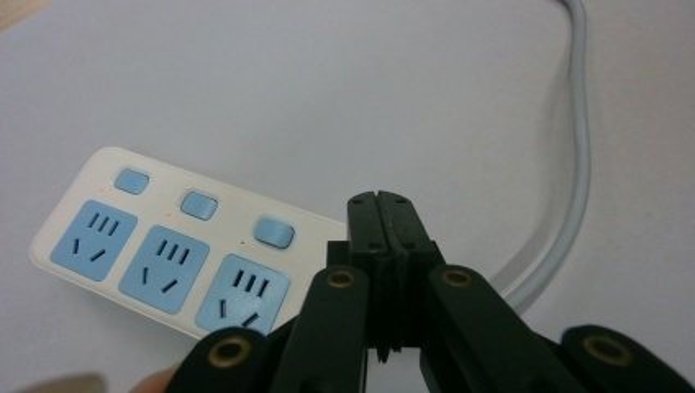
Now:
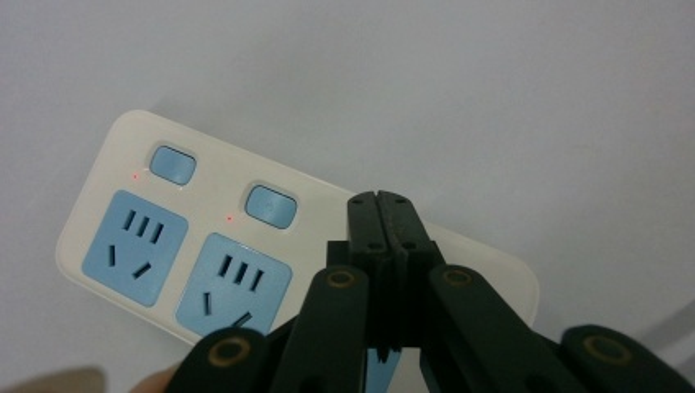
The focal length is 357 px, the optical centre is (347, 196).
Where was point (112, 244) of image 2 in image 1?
[77, 238]
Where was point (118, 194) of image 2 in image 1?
[88, 202]
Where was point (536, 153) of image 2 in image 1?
[396, 175]
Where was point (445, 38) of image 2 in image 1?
[336, 104]
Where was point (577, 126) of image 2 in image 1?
[423, 158]
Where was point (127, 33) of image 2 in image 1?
[111, 103]
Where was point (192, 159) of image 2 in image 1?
[146, 177]
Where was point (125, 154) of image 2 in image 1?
[97, 176]
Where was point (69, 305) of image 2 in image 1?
[28, 305]
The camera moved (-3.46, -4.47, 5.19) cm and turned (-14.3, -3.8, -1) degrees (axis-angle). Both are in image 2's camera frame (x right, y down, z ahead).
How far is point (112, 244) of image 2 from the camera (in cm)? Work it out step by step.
Same point in image 1: (77, 238)
Lens distortion: small
With the camera's turn undone = (77, 238) rotated by (14.3, 3.8, 1) degrees = (112, 144)
Parallax in y = 144 - 244 = -100 px
Pixels from centre = 144 - 196 = -52 px
Depth = (focal length × move down - pixels from centre × move ahead) / parallax = (357 × (-4.47) - (-52) × 5.19) / (-100) = (-1595.79 - (-269.88)) / (-100) = -1325.91 / (-100) = 13.3 cm
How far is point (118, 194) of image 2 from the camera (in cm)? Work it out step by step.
Same point in image 1: (88, 202)
Lens distortion: small
With the camera's turn undone = (88, 202) rotated by (14.3, 3.8, 1) degrees = (117, 109)
Parallax in y = 109 - 194 = -85 px
Pixels from centre = 109 - 196 = -87 px
Depth = (focal length × move down - pixels from centre × move ahead) / parallax = (357 × (-4.47) - (-87) × 5.19) / (-85) = (-1595.79 - (-451.53)) / (-85) = -1144.26 / (-85) = 13.5 cm
